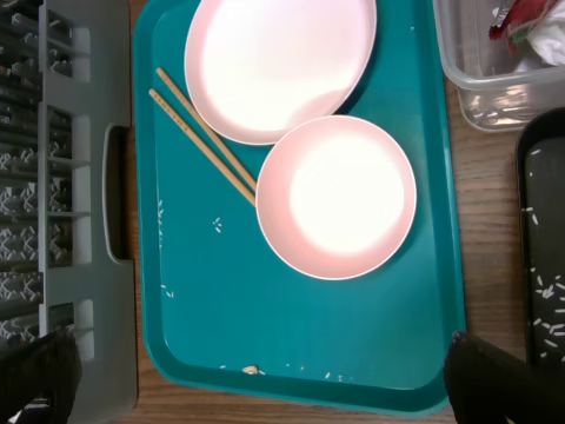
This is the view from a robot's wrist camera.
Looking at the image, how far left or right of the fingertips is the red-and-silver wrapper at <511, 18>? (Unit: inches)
5.5 inches right
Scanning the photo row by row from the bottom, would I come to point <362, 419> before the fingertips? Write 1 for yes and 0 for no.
1
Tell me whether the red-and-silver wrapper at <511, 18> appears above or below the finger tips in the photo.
Above
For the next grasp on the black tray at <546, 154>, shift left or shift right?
Right
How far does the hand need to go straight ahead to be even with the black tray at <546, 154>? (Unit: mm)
180 millimeters
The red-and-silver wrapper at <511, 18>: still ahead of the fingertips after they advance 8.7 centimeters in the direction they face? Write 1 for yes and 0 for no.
1
